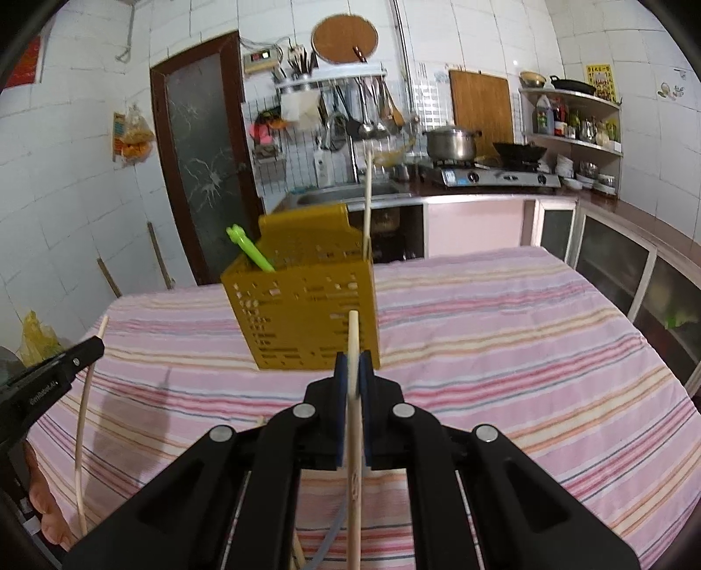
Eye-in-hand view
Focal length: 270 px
From the viewpoint of this shot, is the spot at <344, 224> under 6 inches away? No.
Tell me the distance from the camera to the spot at <340, 511>. Roughly is fine. Roughly 6 inches from the viewpoint.
Which lies at a shorter distance from the camera: the spot at <348, 154> or the spot at <469, 361>? The spot at <469, 361>.
Pick the nearer of the spot at <152, 434> and the spot at <449, 101>. Pretty sure it's the spot at <152, 434>.
